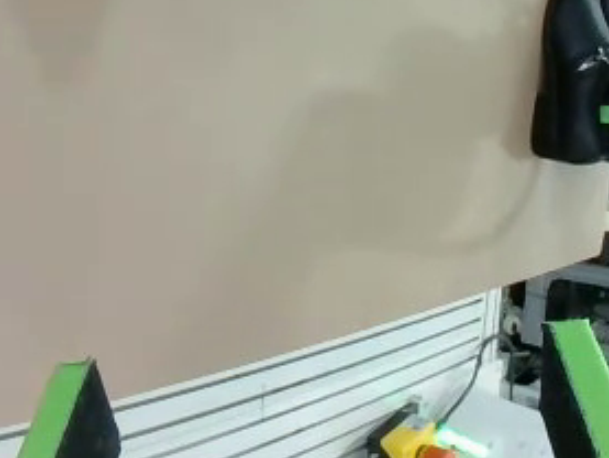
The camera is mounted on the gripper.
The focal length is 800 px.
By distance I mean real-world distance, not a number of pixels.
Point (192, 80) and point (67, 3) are 110 mm apart.
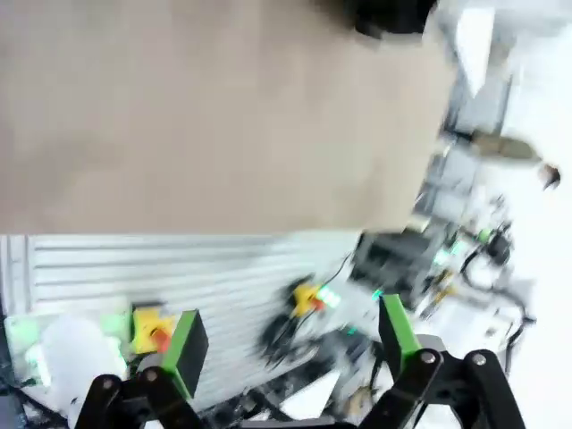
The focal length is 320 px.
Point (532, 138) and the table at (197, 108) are 4318 mm apart.
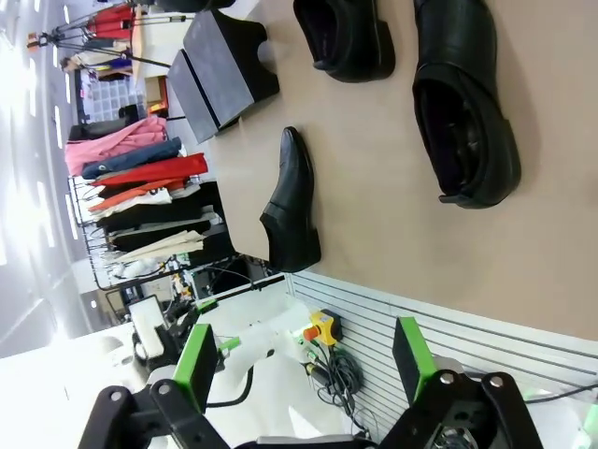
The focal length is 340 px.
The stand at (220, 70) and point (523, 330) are 748 mm apart.
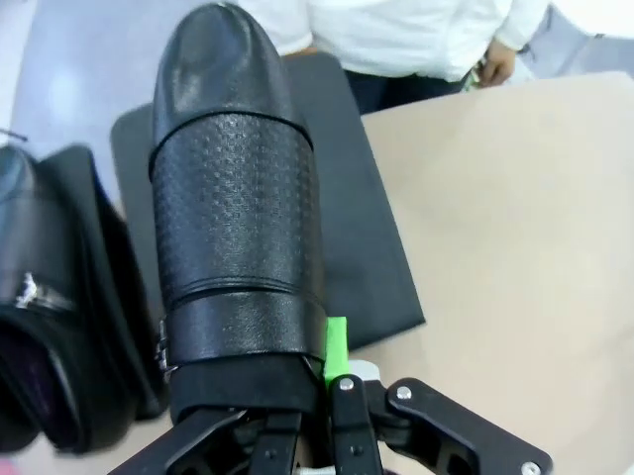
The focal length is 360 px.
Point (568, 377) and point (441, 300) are 199 mm apart.
